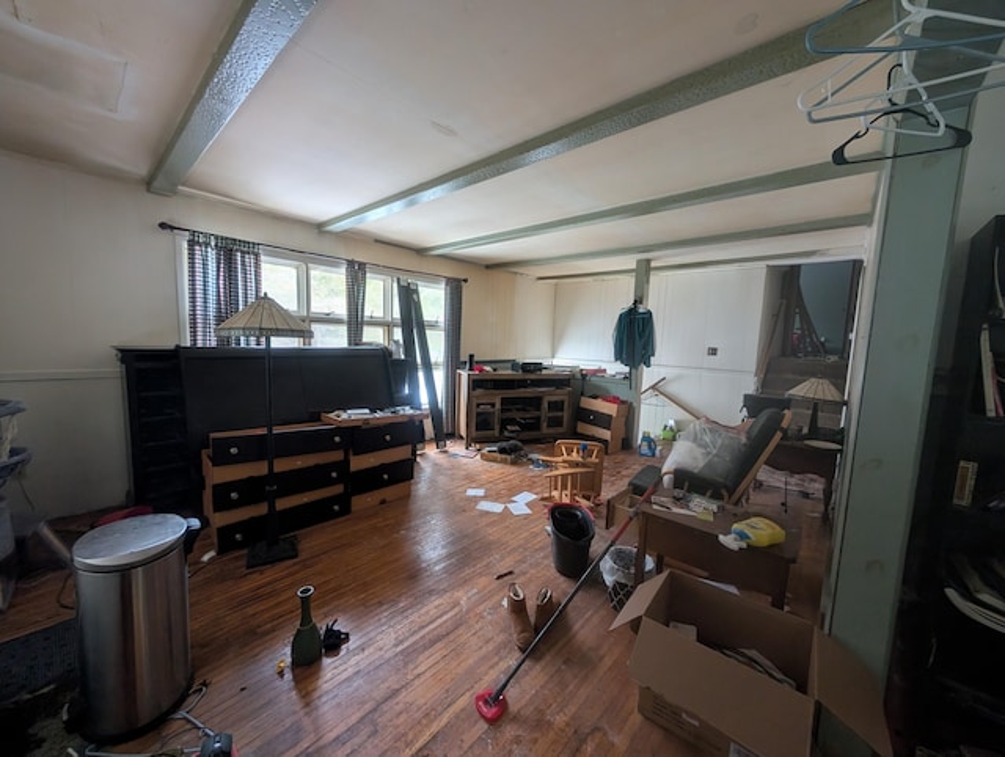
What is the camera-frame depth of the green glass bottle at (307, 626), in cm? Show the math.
Edge pixels: (306, 585), (306, 667)
Real span across the line of sight ~ 35.0 cm
Span in the image = 667 - 585 = 82 px
Focal length ~ 390 px
Distance = focal length * real span / span in the image = 390 * 35.0 / 82 = 166.5 cm
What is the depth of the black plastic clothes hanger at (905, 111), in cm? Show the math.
Edge pixels: (831, 155), (971, 132)
Real span across the line of sight ~ 37.0 cm
Span in the image = sqrt((971 - 831)**2 + (155 - 132)**2) = 142 px
Distance = focal length * real span / span in the image = 390 * 37.0 / 142 = 101.6 cm
